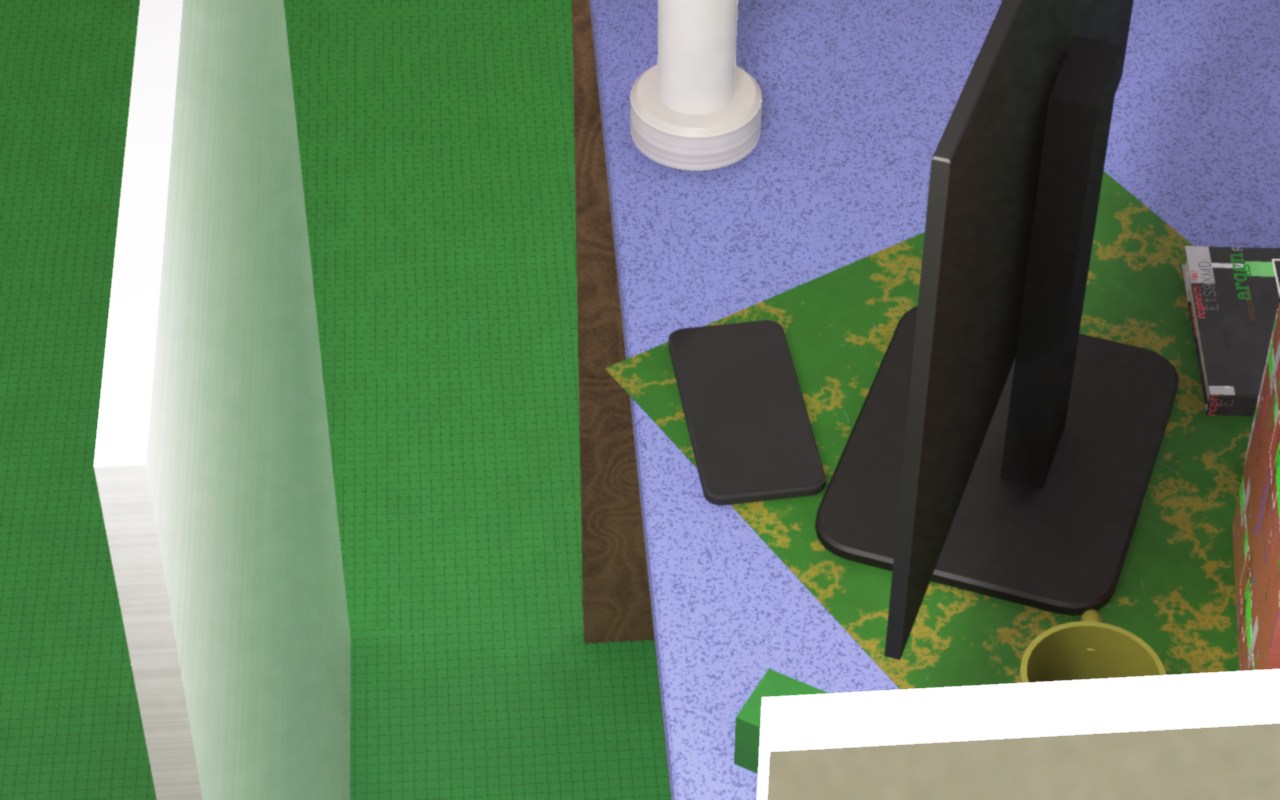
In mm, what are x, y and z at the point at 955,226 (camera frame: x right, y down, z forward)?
(136, -75, 1195)

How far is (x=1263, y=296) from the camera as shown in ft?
5.484

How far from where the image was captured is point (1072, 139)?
1.393 meters

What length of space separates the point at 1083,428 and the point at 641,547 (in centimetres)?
85.9

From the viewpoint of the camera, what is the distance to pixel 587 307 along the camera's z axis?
221.3 centimetres

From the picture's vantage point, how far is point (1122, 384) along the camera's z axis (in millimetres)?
1623

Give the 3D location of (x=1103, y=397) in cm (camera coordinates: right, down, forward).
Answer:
(27.1, -0.1, 161.5)

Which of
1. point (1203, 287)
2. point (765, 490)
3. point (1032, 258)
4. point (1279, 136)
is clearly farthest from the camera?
point (1279, 136)

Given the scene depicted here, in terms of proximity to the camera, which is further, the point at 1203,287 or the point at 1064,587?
the point at 1203,287

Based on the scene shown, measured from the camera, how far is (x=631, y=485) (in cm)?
235.6

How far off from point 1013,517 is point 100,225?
5.230ft

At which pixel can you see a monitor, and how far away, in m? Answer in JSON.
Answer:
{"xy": [989, 312], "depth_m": 1.368}

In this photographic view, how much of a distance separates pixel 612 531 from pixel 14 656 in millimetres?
555

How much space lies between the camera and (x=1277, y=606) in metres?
1.360

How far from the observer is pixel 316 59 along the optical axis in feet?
10.257

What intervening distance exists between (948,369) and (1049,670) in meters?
0.186

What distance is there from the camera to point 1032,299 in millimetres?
1472

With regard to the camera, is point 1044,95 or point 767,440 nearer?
point 1044,95
